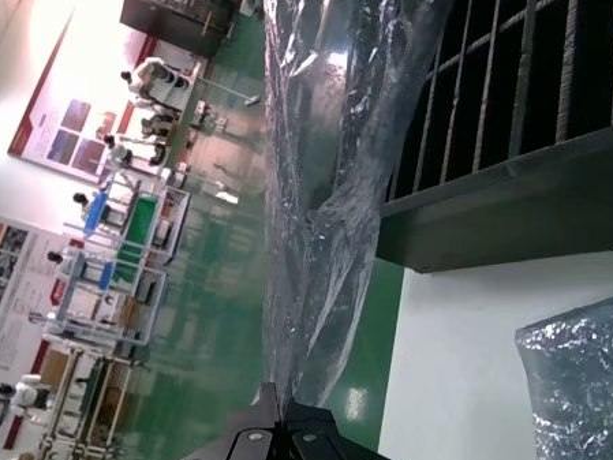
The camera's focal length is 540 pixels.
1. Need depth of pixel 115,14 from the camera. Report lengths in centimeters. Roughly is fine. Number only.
718
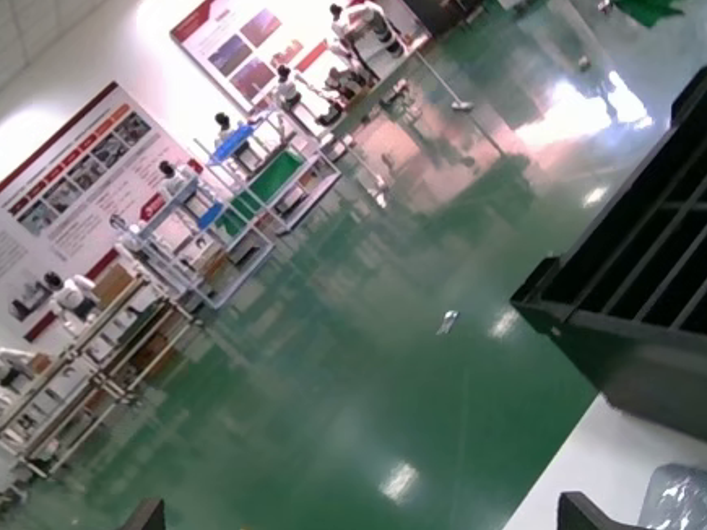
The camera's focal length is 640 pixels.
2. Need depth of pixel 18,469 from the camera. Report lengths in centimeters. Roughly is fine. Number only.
612
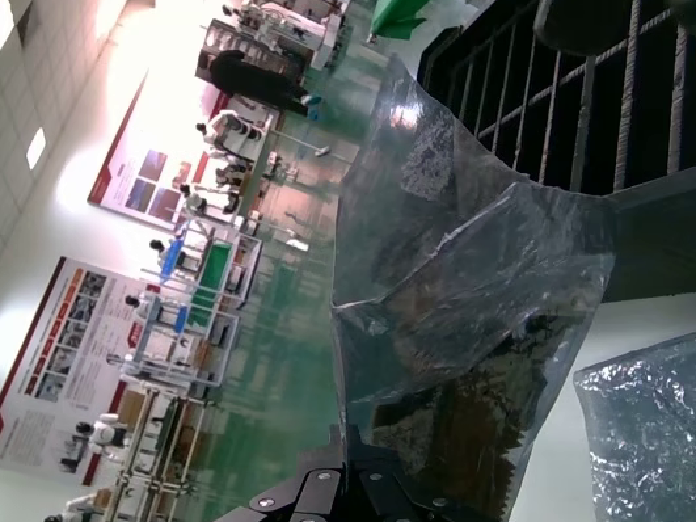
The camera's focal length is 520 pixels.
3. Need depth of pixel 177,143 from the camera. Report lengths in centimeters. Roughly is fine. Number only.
713
